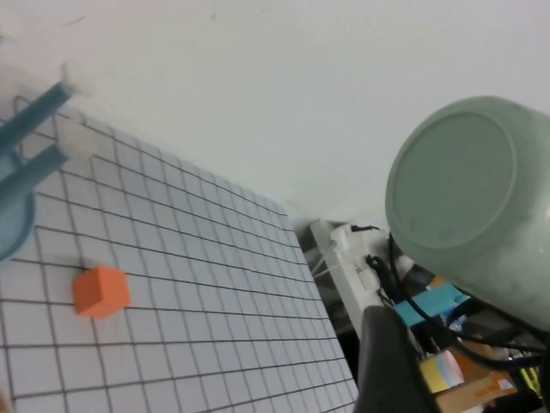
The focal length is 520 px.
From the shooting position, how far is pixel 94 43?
59.9 centimetres

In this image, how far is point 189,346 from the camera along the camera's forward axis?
0.613m

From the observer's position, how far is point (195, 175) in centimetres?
85.4

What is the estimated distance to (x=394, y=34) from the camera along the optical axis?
2.446 ft

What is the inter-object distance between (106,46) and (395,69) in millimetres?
431

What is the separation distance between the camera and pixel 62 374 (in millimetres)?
460

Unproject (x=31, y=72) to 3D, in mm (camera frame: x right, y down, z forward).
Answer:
(-278, -158, 598)

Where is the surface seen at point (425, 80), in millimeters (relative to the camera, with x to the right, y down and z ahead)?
(245, -217, 865)

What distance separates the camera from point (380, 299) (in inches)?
49.26

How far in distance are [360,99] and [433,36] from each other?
0.141 meters

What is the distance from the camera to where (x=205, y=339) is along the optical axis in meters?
0.642

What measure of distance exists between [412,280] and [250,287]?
0.872 m

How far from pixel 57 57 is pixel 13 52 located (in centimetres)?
4.5

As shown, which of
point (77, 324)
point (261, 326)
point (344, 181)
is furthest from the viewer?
point (344, 181)

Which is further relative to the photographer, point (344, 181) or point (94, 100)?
point (344, 181)

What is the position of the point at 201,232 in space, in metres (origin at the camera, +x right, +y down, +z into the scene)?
(-0.110, 0.030, 0.765)

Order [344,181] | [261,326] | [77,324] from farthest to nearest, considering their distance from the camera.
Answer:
[344,181] > [261,326] > [77,324]

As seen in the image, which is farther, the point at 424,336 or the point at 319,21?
the point at 424,336

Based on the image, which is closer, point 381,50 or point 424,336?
point 381,50

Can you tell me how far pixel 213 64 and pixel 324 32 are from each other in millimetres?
153

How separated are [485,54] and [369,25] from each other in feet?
0.862

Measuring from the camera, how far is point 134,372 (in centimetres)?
52.6

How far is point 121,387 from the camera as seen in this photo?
1.655 ft
